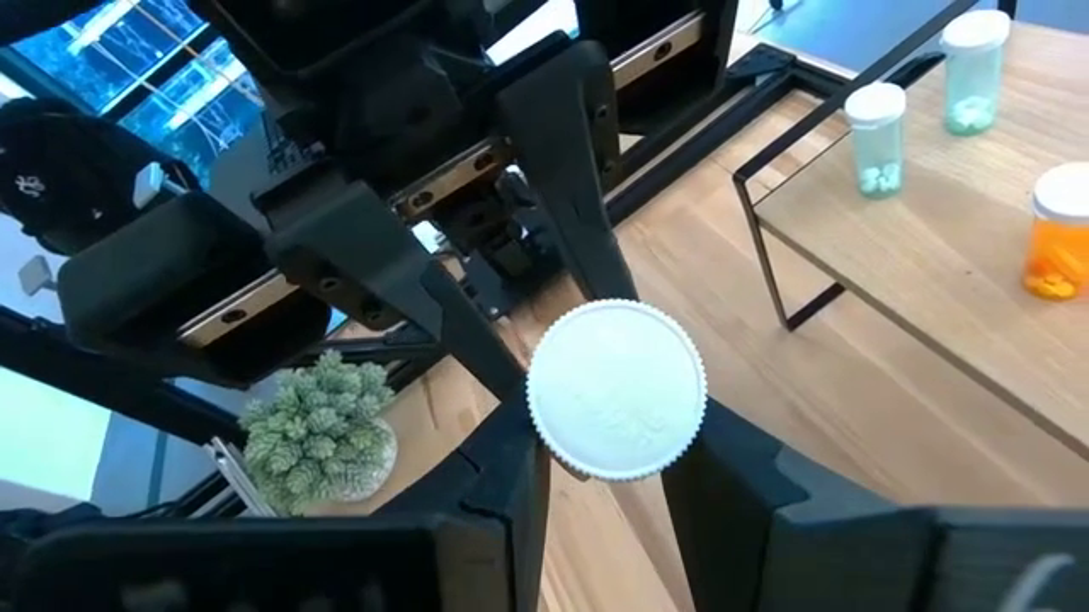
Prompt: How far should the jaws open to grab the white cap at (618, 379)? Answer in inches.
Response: The white cap at (618, 379): about 1.0 inches.

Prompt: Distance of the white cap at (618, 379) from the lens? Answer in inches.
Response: Somewhere near 3.1 inches.

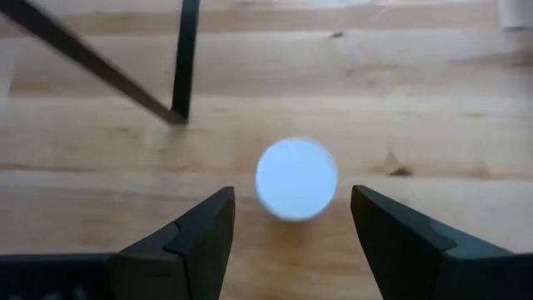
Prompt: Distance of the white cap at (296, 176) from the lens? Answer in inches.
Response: Somewhere near 3.4 inches.

